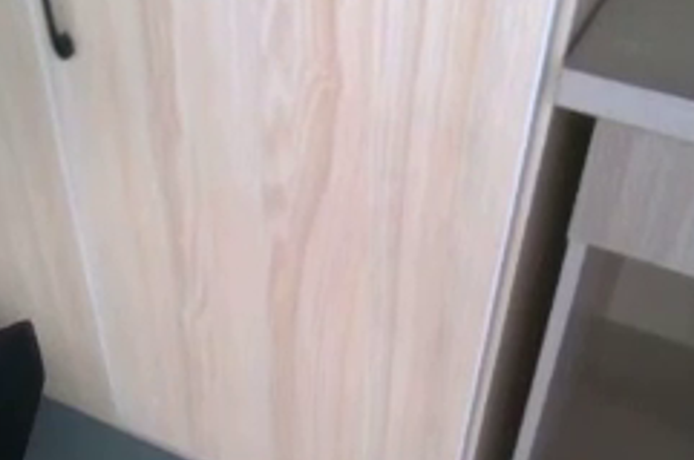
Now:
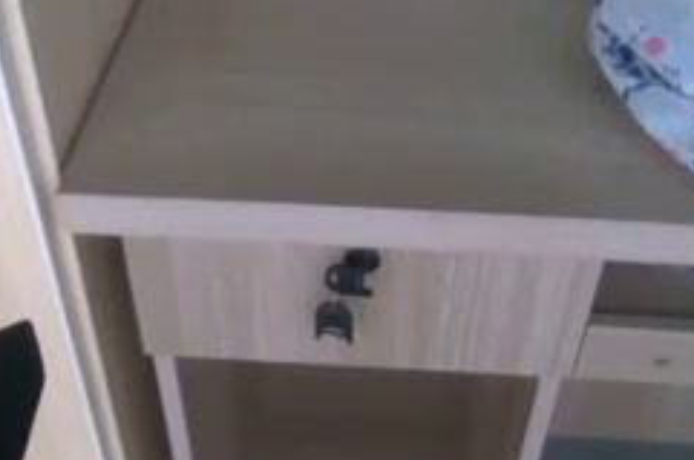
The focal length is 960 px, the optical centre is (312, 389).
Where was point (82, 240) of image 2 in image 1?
[560, 116]
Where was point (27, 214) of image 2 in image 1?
[529, 82]
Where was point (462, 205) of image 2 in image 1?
out of view
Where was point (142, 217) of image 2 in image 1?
[628, 103]
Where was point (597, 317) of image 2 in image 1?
out of view
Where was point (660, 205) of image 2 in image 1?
out of view
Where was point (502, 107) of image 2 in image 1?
out of view
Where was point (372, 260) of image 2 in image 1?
out of view
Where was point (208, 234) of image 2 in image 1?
[680, 133]
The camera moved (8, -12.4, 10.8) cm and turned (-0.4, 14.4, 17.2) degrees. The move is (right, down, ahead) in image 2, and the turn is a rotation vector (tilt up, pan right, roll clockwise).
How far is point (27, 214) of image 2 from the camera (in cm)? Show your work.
Same point in image 1: (529, 82)
Lens distortion: small
With the camera's turn undone = (529, 82) rotated by (0.4, -14.4, -17.2) degrees = (188, 64)
Disparity in x = 188 - 27 = 161 px
Pixels from centre = 188 - 312 = -124 px
Depth = (focal length · move right - pixels from centre · move ahead) / disparity = (960 · 8 - (-124) · 10.8) / 161 = (7680 - (-1339.2)) / 161 = 9019.2 / 161 = 56.0 cm
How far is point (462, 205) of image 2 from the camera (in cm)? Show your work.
Same point in image 1: out of view, so can't triangulate
Estimated depth ≈ 54.0 cm
